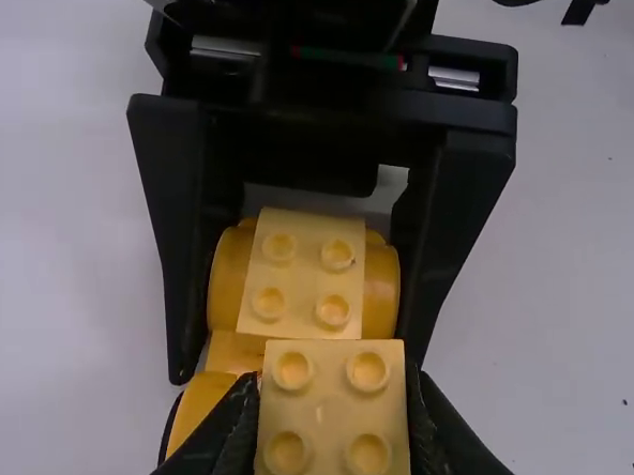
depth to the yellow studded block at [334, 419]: 0.09 metres
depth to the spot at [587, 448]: 0.14 metres
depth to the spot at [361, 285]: 0.11 metres
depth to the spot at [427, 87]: 0.11 metres
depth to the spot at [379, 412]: 0.09 metres
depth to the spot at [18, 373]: 0.13 metres
